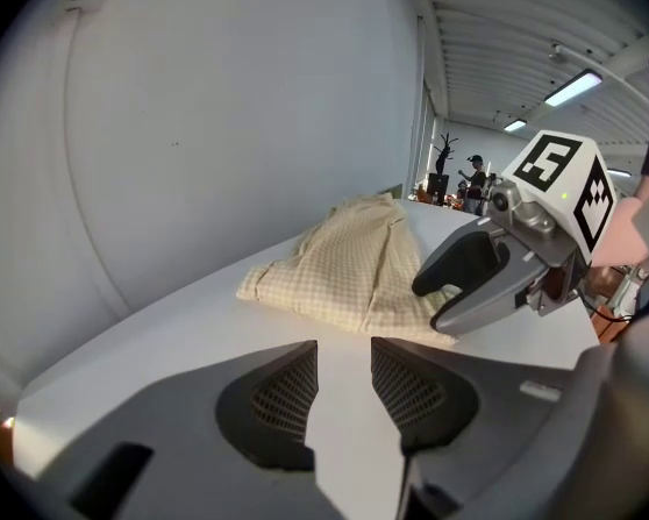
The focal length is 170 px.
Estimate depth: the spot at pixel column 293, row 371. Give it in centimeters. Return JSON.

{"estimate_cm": 7.2}

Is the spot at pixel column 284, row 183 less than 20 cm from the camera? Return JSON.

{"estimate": false}

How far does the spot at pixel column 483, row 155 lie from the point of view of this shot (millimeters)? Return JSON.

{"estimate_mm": 2549}

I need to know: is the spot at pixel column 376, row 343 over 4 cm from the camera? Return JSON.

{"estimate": true}

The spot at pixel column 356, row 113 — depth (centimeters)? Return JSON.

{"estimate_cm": 52.7}

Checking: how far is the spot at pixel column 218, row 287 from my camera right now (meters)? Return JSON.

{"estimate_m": 0.243}

